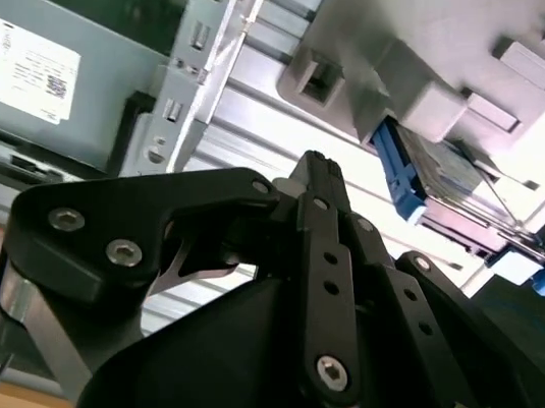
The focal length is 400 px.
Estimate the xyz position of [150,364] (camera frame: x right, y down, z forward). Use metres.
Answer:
(-0.018, 0.024, 0.061)

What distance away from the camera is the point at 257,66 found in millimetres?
349

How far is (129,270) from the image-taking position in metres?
0.073

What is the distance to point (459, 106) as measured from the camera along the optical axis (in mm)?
209

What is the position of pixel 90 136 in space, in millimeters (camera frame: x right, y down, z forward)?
(-98, -36, 220)

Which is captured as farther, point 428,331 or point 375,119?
point 375,119

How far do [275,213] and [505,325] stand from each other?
1835 mm

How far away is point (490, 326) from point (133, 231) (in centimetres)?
9.1

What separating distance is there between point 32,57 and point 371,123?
23.7cm

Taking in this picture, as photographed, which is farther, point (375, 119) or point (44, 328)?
point (375, 119)

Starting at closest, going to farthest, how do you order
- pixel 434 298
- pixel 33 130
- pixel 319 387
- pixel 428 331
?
pixel 319 387, pixel 428 331, pixel 434 298, pixel 33 130

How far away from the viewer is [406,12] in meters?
0.311

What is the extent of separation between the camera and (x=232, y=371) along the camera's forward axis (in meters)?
0.066

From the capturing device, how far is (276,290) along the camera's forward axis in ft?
0.288

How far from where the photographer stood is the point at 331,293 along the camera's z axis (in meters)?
0.086

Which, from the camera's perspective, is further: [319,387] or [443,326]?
[443,326]

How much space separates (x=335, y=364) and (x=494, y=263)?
0.225 meters

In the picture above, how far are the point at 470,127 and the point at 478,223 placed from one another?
152 millimetres

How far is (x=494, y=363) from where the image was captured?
90 mm

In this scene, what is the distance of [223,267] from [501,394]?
0.073 meters

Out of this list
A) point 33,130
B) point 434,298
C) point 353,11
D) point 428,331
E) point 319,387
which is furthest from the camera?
point 353,11

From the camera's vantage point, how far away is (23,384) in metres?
0.861

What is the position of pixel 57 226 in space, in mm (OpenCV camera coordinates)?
(-39, 4, 74)
